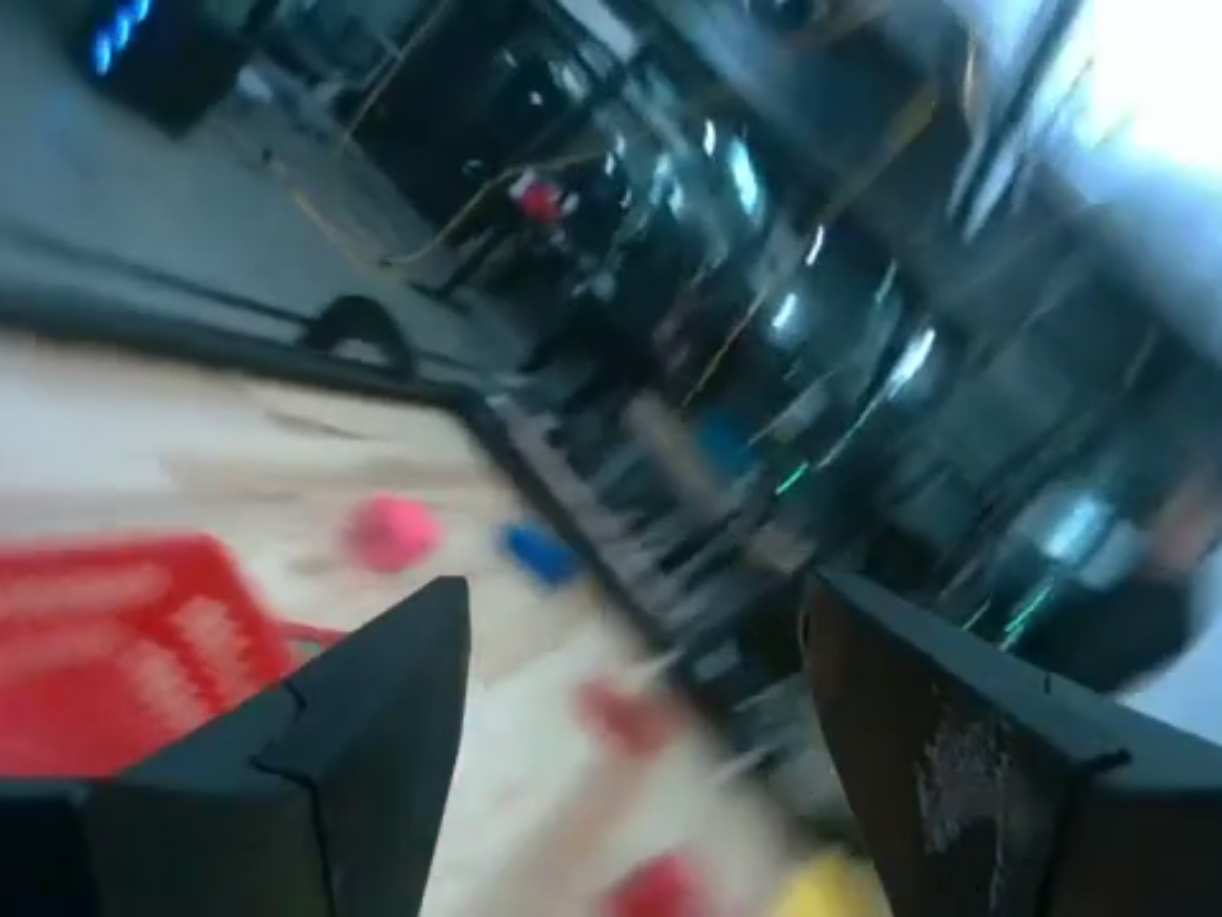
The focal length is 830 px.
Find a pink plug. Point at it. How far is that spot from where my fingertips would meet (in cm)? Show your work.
Where the fingertips would meet: at (647, 610), depth ~ 11.0 cm
Pink plug: at (393, 536), depth ~ 47.5 cm
Forward = object depth - fingertip depth = 47.5 - 11.0 = 36.5 cm
Right of the fingertips ~ -11.3 cm
Down from the fingertips ~ 2.1 cm
Distance = sqrt(forward**2 + right**2 + down**2) = sqrt(36.5**2 + (-11.3)**2 + 2.1**2) = 38.3 cm
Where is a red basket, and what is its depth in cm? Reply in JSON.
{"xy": [8, 663], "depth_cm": 24.8}
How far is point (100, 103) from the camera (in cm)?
225.0
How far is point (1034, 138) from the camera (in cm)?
234.5
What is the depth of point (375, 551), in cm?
47.8
